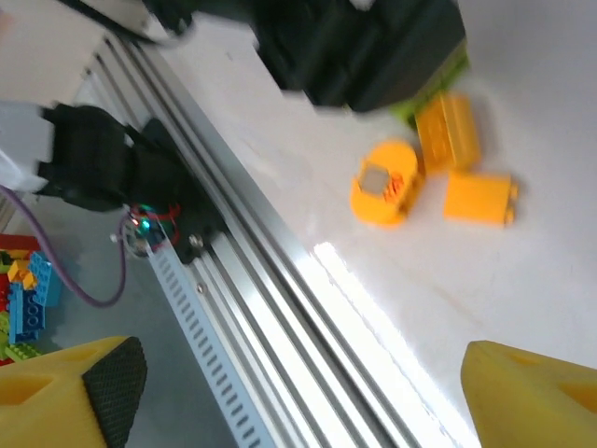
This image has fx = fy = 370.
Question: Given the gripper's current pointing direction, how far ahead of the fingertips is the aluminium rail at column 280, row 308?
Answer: 200 mm.

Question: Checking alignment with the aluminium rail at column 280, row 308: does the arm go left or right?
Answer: Left.

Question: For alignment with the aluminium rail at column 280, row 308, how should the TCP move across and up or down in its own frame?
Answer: 19 mm left / 150 mm down.

